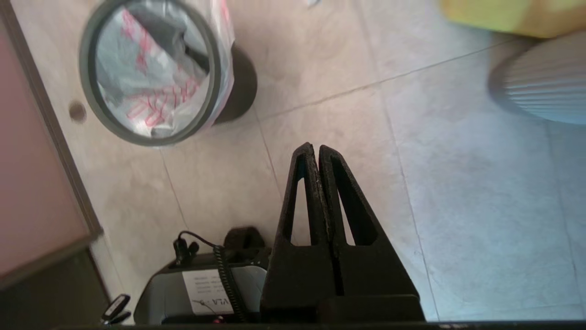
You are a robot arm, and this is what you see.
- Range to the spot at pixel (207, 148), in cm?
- 79.2 cm.
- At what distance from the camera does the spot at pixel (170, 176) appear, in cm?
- 83.3 cm.
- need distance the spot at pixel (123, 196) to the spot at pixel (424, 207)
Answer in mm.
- 845 mm.
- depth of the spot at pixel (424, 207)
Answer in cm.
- 69.6 cm.
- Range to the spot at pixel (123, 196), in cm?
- 88.5 cm.
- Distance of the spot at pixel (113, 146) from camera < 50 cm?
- No.
